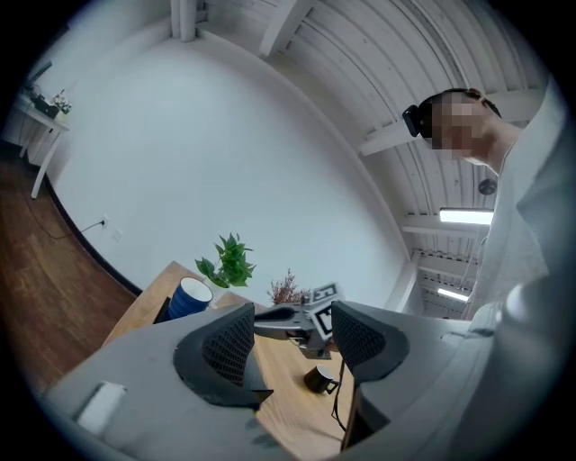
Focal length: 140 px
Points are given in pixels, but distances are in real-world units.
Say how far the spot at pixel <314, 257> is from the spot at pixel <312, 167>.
917 millimetres

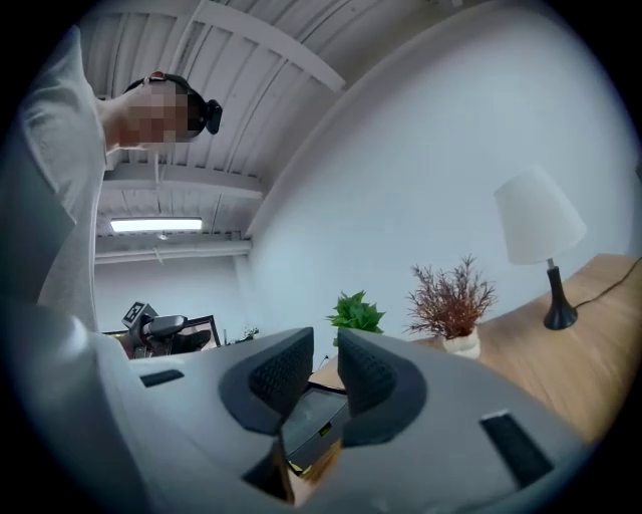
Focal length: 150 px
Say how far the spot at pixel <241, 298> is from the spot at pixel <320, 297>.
2316 millimetres

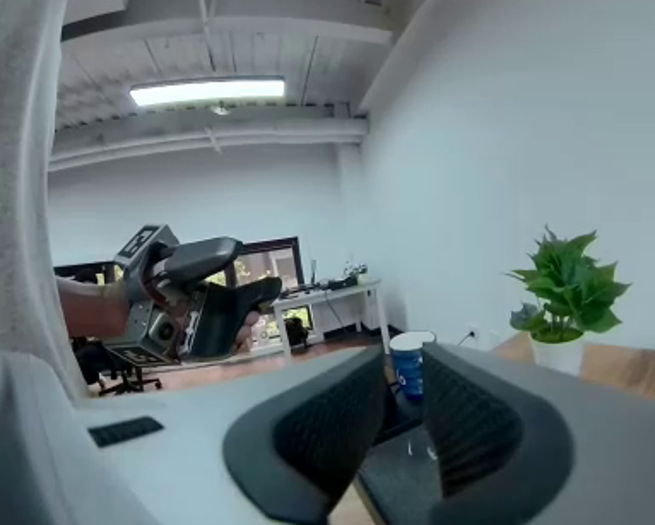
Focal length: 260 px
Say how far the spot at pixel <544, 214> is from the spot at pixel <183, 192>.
3582 millimetres

